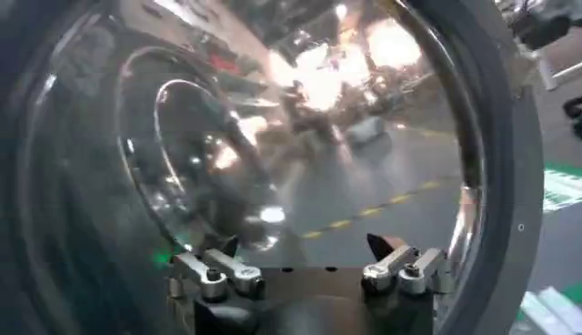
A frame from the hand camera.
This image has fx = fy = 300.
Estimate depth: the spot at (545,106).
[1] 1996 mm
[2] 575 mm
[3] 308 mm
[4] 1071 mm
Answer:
[1] 1996 mm
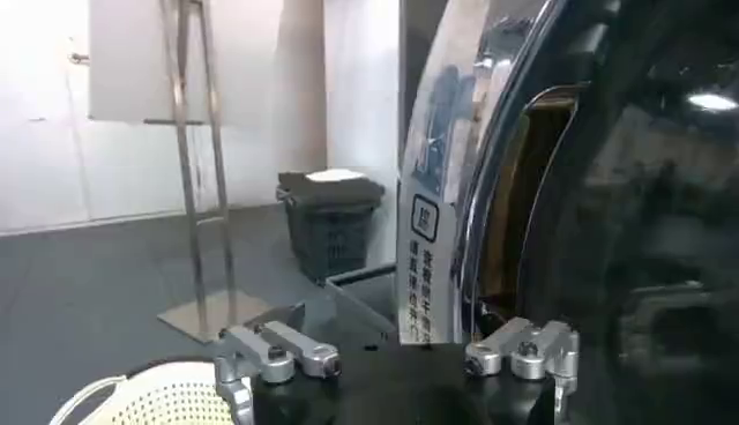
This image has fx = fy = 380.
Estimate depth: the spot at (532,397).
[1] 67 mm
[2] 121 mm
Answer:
[2] 121 mm
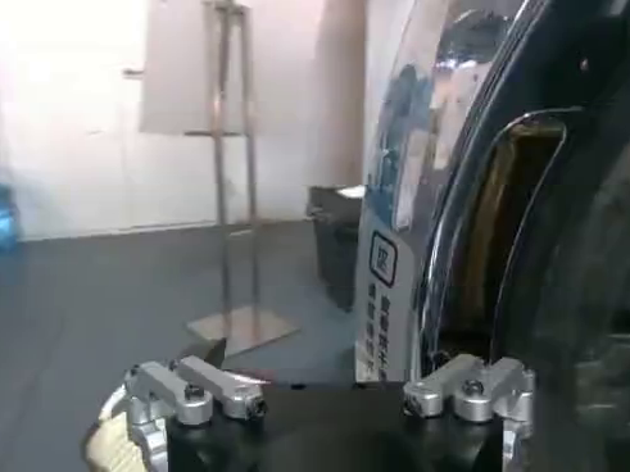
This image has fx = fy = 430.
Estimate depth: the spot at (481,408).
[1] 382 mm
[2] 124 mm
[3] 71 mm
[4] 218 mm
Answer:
[2] 124 mm
